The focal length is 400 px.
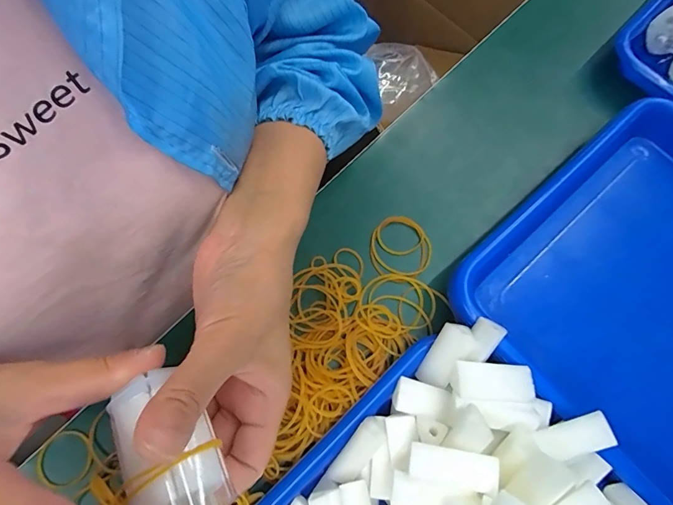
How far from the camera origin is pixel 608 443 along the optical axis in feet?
0.722

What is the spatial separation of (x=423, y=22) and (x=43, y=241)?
70.2cm

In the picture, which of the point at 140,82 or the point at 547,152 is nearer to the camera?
the point at 140,82

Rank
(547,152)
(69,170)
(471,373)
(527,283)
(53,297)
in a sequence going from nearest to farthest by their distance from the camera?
(69,170), (53,297), (471,373), (527,283), (547,152)

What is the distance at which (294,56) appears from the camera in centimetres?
27.0

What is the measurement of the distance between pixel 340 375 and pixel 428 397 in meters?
0.057

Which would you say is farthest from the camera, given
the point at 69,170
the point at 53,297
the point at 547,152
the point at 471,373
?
the point at 547,152

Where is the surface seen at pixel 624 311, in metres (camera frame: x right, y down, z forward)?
(0.219, 0.045, 0.309)

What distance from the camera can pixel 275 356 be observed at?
200 mm

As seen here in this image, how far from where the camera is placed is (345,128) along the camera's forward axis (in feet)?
0.950

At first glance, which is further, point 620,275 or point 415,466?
point 620,275

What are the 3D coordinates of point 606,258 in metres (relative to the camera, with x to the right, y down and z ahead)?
(0.204, 0.005, 0.307)

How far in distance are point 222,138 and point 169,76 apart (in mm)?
41

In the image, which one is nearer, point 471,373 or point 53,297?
point 53,297

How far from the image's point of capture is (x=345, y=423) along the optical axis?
0.802ft

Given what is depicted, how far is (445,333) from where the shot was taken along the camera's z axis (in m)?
0.253

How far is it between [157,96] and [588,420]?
27.6 centimetres

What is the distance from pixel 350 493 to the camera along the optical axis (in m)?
0.232

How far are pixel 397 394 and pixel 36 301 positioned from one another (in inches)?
7.99

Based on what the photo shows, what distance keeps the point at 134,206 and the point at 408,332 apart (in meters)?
0.197

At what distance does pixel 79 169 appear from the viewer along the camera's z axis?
0.171m

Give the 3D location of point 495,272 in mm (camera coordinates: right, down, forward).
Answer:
(114, 15, 290)

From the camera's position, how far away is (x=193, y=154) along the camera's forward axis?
0.199 meters
